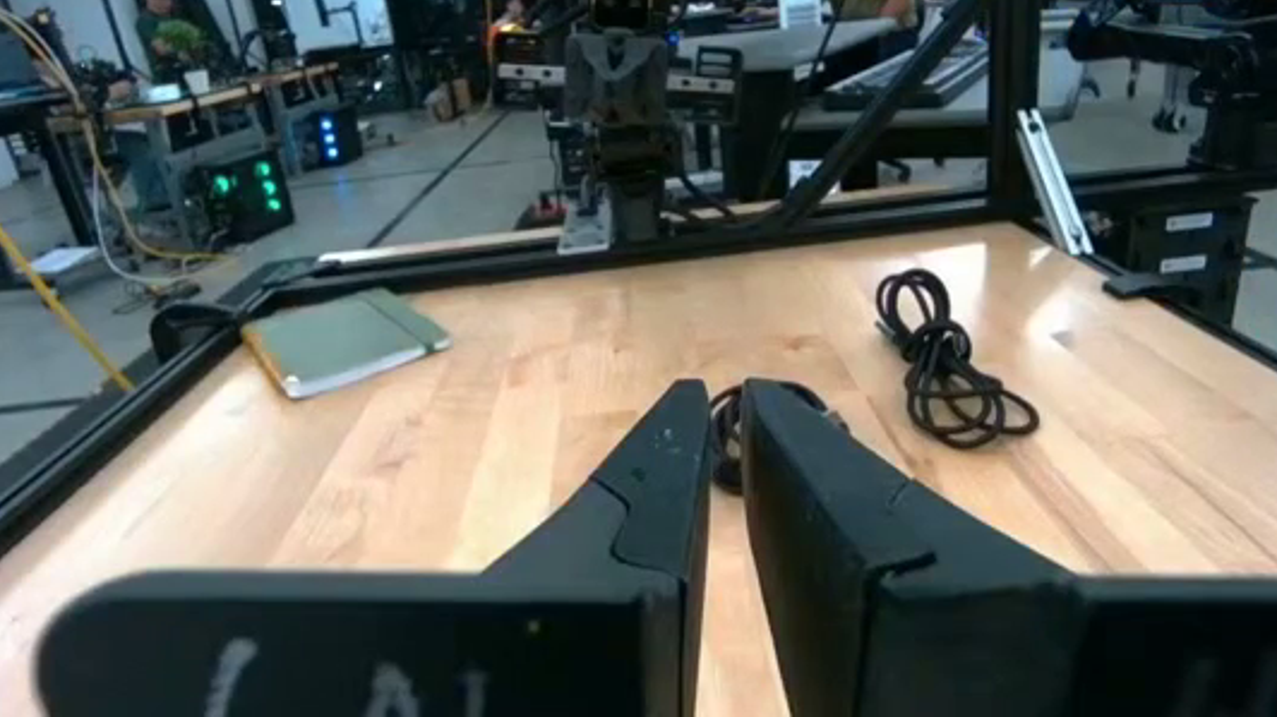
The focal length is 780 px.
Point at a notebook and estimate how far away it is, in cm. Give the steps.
Position in the image: (344, 341)
Edges: (263, 363), (427, 317)
Apparent span = sqrt((427 - 263)**2 + (363 - 317)**2) = 170 px
Real span ~ 13.3 cm
Distance = focal length * real span / apparent span = 780 * 13.3 / 170 = 61.0 cm
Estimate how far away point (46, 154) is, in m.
3.886
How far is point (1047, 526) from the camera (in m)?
0.348
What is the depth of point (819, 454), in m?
0.081
